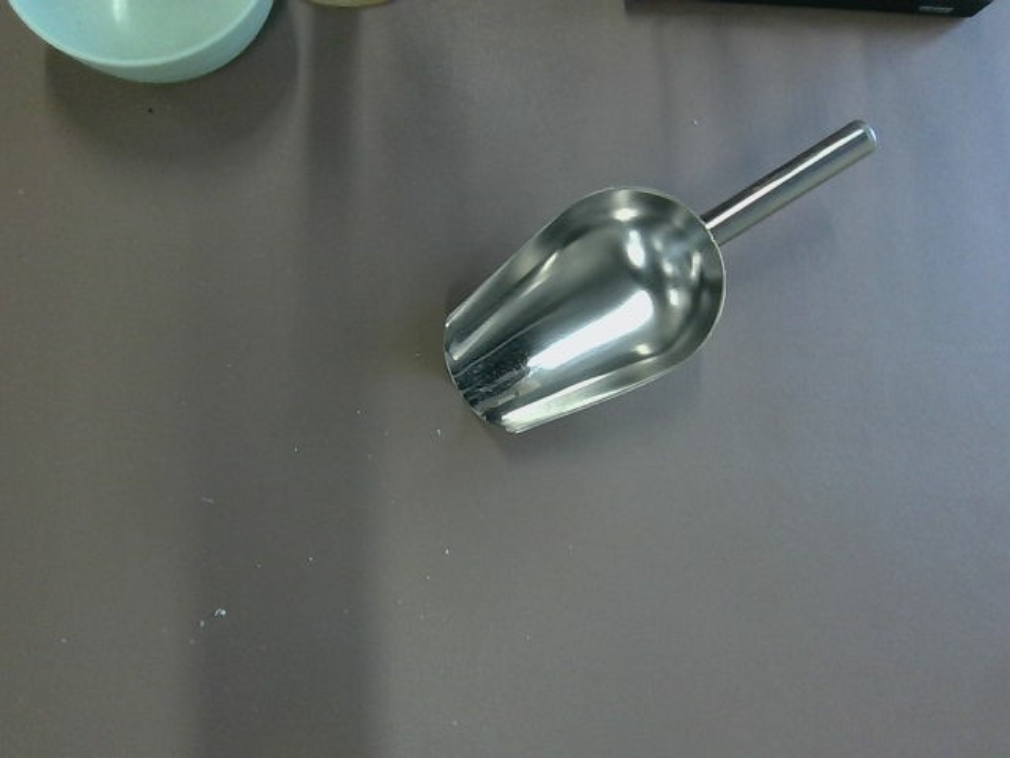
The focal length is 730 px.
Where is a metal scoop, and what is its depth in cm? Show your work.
Position in the image: (608, 299)
Opposite edges: (606, 190), (715, 321)
Span in pixels = √((715 - 606)² + (321 - 190)²) = 170 px
Physical span ≈ 8.6 cm
Depth = focal length · physical span / span in pixels = 730 · 8.6 / 170 = 36.9 cm
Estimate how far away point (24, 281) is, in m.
0.386
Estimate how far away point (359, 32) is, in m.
0.410
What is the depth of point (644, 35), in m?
0.418
